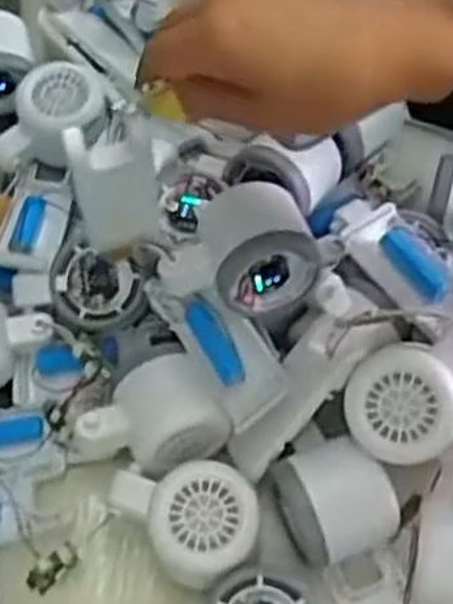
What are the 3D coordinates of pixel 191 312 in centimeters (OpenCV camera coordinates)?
(-2.0, 0.6, 52.7)

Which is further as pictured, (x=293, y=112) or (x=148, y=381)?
(x=148, y=381)

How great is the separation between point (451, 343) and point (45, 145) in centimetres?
29.3

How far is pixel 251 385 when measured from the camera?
0.510 meters

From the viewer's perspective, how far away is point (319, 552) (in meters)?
0.497

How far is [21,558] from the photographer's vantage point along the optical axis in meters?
0.519

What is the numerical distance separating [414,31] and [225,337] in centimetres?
21.1

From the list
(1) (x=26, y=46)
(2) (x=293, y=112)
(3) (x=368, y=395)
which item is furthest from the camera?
(1) (x=26, y=46)

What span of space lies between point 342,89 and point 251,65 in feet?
0.125

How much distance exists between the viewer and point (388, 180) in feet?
2.086

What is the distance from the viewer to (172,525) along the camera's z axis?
48.3 centimetres

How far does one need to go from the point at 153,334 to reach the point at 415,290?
15.6cm

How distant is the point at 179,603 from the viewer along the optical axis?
1.723 ft

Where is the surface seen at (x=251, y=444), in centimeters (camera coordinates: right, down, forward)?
(1.3, 7.7, 51.4)

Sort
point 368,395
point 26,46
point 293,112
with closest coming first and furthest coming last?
point 293,112 → point 368,395 → point 26,46

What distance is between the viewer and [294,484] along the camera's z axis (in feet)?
1.652

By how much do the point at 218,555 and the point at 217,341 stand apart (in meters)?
0.112

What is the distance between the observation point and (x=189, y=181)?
0.583 meters

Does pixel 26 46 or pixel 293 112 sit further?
pixel 26 46

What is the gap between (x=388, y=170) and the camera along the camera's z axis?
2.084ft

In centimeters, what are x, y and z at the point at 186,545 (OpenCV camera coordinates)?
(-2.0, 12.2, 47.9)

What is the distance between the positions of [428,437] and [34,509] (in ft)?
0.714
